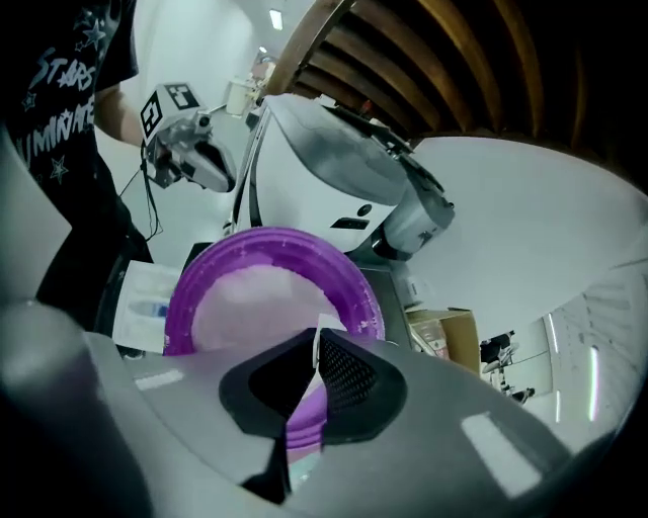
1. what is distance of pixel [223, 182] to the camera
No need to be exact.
Approximately 18 centimetres.
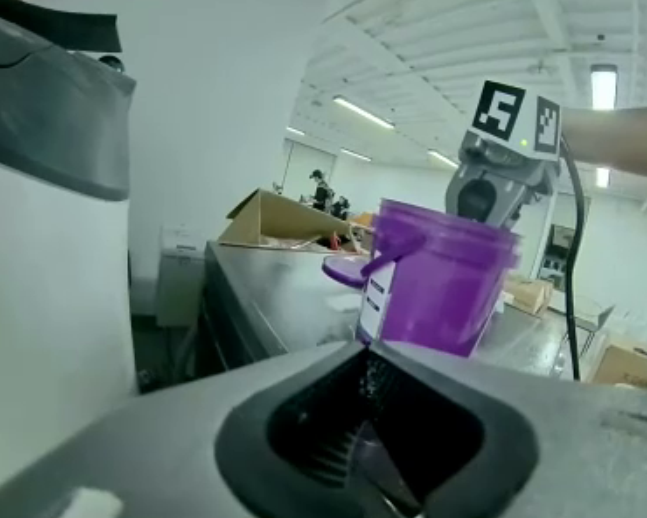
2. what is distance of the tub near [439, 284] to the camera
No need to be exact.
Approximately 22 centimetres.
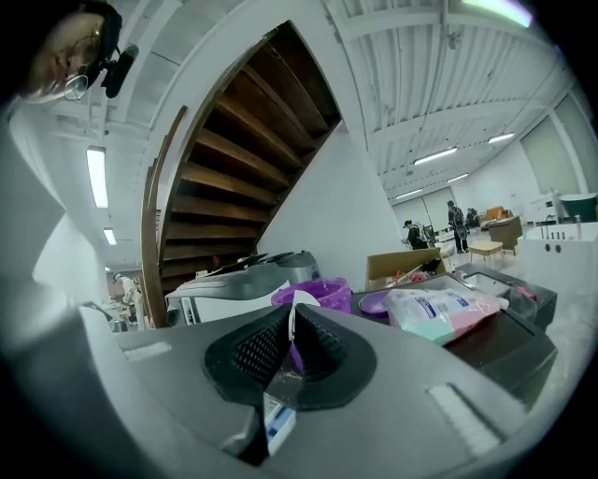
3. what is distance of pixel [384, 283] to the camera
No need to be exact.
Approximately 87 centimetres.
